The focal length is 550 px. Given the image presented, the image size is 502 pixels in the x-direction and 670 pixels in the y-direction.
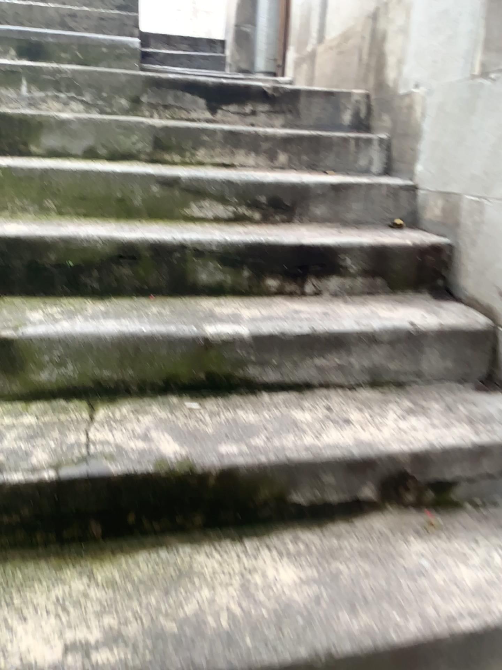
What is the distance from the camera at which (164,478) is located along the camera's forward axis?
107cm

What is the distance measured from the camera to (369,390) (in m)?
1.44

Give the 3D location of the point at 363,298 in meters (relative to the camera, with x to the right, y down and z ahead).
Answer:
(0.33, -0.09, 1.63)

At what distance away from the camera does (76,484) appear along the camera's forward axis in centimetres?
103

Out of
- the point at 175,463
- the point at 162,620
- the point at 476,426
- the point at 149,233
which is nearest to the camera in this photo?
the point at 162,620

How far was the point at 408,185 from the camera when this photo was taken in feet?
6.46

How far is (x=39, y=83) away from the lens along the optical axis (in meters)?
2.19

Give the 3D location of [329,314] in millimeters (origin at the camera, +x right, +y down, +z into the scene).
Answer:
(211, -36, 1471)

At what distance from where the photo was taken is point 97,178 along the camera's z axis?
1.76m

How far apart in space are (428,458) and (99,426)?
2.34ft

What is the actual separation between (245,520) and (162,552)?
18cm

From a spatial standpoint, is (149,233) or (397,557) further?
(149,233)

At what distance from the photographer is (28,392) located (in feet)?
4.16

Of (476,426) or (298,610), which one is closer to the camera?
(298,610)

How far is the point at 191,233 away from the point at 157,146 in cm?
55

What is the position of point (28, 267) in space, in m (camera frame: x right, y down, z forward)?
(-0.59, -0.16, 1.47)

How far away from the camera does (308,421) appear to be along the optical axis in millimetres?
1277

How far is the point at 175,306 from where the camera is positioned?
144cm

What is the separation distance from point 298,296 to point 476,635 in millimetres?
938

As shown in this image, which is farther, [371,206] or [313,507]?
[371,206]

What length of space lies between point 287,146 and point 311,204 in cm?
37

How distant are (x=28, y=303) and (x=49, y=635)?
2.64 ft

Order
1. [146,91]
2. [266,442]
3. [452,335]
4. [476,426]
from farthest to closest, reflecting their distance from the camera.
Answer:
1. [146,91]
2. [452,335]
3. [476,426]
4. [266,442]
